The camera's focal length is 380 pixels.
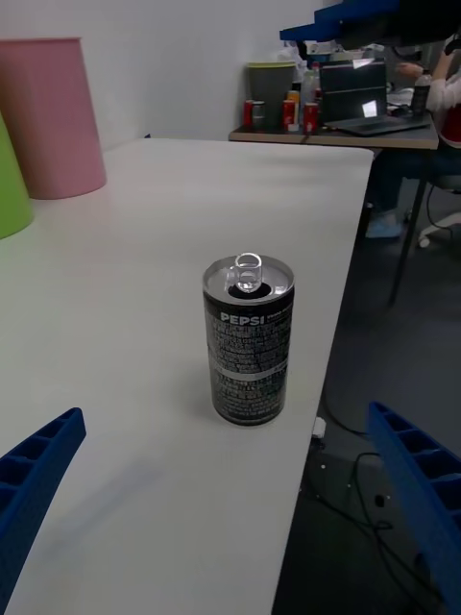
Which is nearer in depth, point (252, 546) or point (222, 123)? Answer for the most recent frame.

Point (252, 546)

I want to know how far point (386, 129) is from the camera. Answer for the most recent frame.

1.55 m

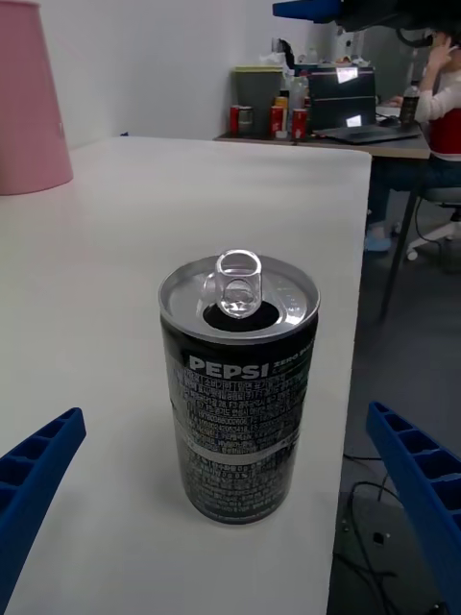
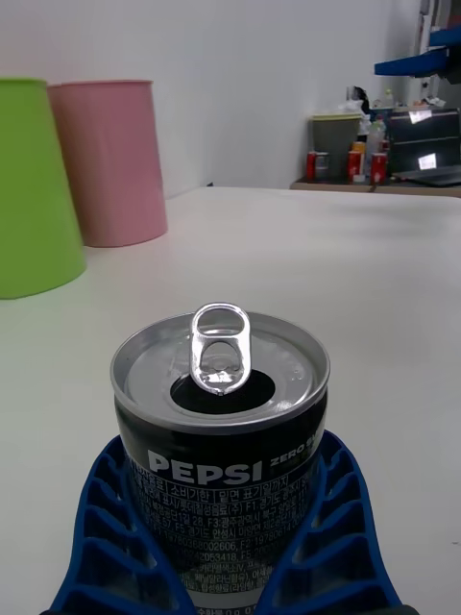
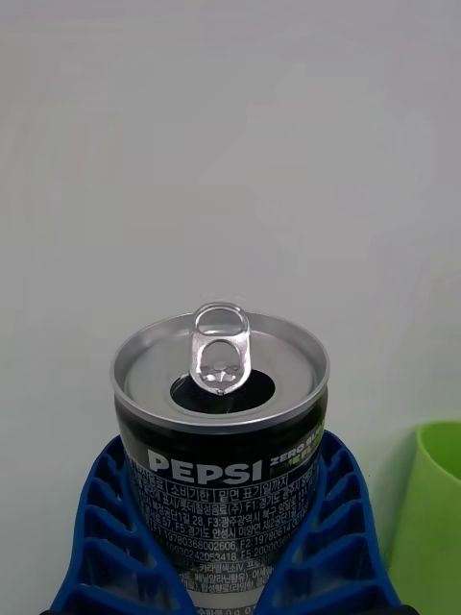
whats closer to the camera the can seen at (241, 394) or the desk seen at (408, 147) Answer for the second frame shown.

The can

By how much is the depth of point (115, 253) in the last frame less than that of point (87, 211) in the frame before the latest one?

0.27 m

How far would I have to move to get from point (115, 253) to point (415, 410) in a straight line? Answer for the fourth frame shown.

0.37 m

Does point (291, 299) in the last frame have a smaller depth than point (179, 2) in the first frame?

Yes

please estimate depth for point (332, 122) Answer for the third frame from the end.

1.63 m

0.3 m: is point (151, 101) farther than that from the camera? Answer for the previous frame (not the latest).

Yes

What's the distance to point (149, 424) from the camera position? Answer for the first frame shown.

0.26 m

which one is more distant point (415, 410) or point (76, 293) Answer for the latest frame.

Point (415, 410)

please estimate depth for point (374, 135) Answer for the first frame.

1.49 m

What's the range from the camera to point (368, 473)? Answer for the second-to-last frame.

0.21 m

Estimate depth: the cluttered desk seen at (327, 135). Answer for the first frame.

1.50 m

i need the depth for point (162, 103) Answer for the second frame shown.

1.08 m

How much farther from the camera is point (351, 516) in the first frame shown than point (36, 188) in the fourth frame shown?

0.61 m

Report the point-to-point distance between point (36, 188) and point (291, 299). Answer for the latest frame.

0.22 m

